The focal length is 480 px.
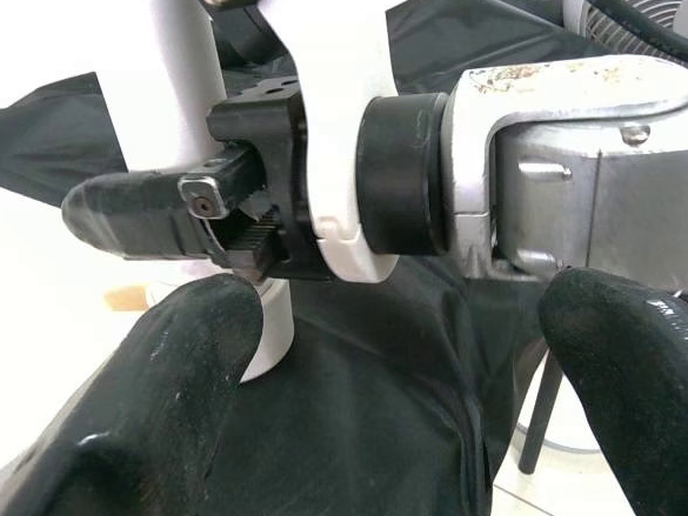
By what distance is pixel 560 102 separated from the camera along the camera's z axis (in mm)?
99

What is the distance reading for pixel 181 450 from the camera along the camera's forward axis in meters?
0.064

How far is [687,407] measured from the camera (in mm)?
58

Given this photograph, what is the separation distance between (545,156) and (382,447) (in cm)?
12.1

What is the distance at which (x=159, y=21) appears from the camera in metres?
0.120

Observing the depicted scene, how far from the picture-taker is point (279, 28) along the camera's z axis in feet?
0.336

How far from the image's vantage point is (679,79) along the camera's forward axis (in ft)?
0.310

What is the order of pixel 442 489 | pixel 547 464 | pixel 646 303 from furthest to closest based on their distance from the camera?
pixel 547 464 → pixel 442 489 → pixel 646 303

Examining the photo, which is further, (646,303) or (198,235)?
(198,235)

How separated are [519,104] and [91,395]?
96 mm

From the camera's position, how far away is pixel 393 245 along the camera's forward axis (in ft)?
0.381

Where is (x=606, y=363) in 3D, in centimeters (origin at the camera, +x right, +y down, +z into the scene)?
(4.4, 1.8, 7.7)

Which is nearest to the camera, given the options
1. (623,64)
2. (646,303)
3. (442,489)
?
(646,303)

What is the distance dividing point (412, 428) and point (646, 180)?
123mm

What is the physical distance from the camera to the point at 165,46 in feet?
0.403

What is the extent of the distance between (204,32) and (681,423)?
132mm

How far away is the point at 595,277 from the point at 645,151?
1.24 inches

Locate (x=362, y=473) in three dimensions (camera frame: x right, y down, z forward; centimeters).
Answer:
(0.7, 7.7, 16.6)

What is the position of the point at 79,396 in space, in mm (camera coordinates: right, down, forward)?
(-34, 18, 61)

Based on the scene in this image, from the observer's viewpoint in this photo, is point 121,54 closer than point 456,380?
Yes

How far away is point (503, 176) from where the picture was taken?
4.28 inches
